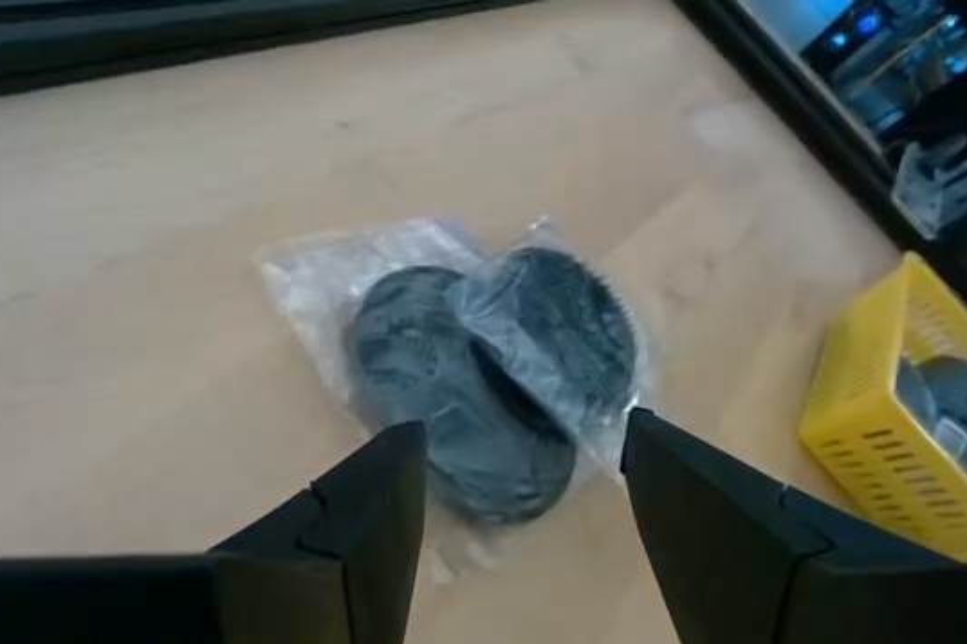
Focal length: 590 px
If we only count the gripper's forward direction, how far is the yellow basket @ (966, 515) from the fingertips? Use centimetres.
11.1 cm from the fingertips.
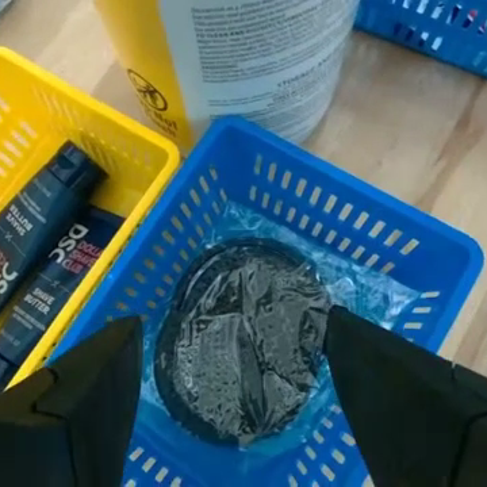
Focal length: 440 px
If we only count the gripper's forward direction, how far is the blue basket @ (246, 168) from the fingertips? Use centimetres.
9.9 cm from the fingertips.
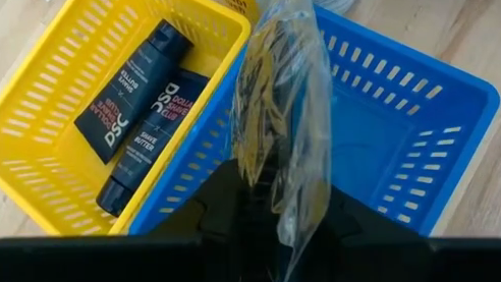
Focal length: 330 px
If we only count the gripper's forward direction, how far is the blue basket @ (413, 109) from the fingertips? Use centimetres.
7.5 cm from the fingertips.
